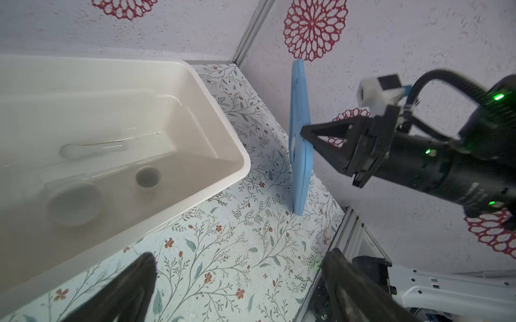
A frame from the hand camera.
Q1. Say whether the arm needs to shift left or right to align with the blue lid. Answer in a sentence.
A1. Horizontally, the blue lid is offset from the gripper to the right.

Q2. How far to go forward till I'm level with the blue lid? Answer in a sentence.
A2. Along the tool axis, the blue lid sits beyond the tool tip by 0.195 m.

